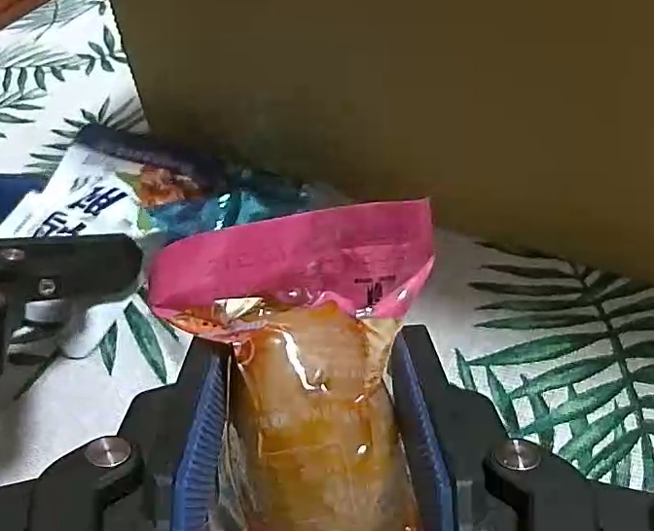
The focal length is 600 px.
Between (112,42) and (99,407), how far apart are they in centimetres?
25.4

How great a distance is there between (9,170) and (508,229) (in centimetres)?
21.5

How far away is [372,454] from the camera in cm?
10.5

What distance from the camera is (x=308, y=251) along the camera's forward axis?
120 millimetres

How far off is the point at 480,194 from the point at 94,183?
0.441 ft

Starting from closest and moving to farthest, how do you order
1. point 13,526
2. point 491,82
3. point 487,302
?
1. point 13,526
2. point 491,82
3. point 487,302

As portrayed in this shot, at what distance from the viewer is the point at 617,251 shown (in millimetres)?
166

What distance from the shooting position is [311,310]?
0.382 feet

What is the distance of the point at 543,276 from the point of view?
17.7 cm

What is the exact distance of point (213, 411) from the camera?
0.101 metres

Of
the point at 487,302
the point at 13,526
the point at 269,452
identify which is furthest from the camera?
the point at 487,302

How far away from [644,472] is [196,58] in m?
0.190

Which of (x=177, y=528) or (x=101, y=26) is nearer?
(x=177, y=528)

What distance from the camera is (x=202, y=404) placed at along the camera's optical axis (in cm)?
9.5

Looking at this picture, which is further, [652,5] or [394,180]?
[394,180]

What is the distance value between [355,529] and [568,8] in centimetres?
11.9

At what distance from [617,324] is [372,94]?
99 millimetres

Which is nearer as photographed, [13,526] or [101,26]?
[13,526]

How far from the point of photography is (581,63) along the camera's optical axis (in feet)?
0.424

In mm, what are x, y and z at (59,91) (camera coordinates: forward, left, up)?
(293, 146, 91)

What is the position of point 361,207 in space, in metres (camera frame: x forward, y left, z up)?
(0.124, -0.007, 0.012)

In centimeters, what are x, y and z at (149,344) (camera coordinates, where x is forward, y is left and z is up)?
(17.5, 5.3, -2.5)

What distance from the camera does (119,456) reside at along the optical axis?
0.080 meters
